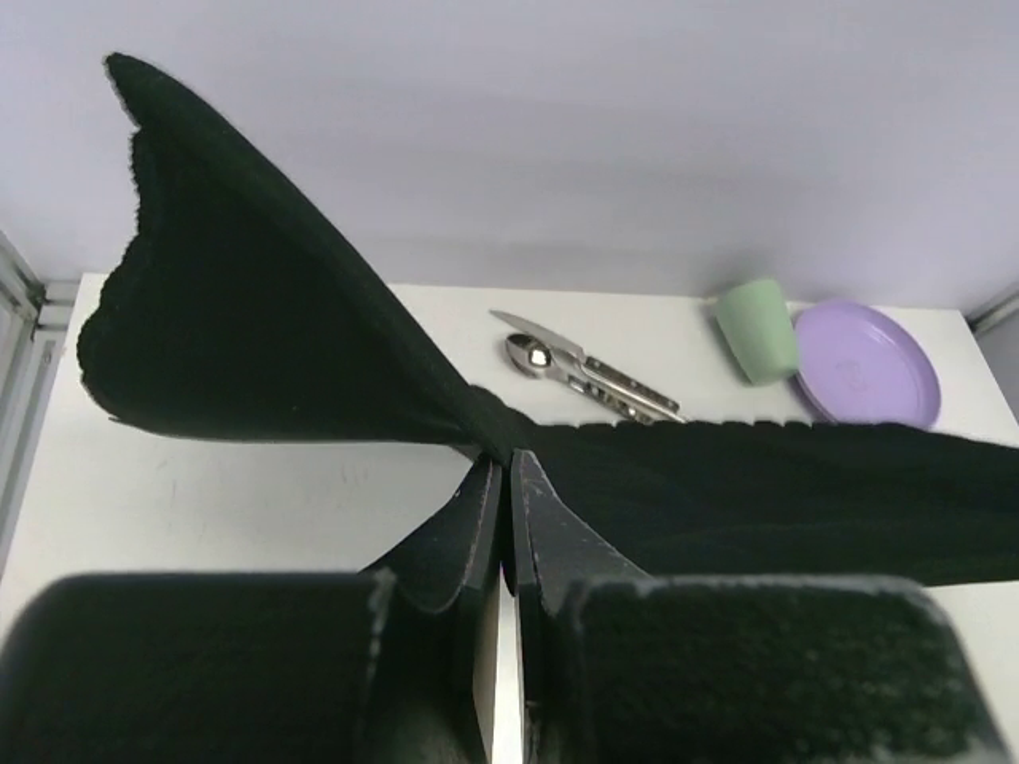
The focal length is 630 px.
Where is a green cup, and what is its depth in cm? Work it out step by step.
Pixel: (752, 311)
Opposite edges: (741, 285), (776, 378)
Size in pixels = sqrt((776 - 741)**2 + (378 - 285)**2) = 99 px
Real size ~ 11.3 cm
Distance = focal length * real size / size in pixels = 630 * 11.3 / 99 = 71.9 cm
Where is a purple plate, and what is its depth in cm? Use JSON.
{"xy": [865, 373], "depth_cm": 77.0}
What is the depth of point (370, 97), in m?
0.49
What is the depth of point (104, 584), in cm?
3.3
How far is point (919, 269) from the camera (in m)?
0.78
